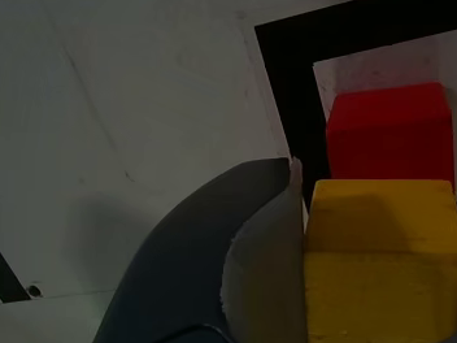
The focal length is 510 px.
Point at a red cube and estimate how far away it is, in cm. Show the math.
Position in the image: (390, 133)
Edges: (327, 136), (452, 136)
Size in the image = 452 - 327 = 125 px
True size ≈ 4.0 cm
Depth = focal length × true size / size in the image = 510 × 4.0 / 125 = 16.3 cm
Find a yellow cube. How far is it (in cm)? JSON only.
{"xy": [396, 290], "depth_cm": 11.5}
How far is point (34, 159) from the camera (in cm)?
23.6
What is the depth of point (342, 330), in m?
0.121
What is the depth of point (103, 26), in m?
0.199
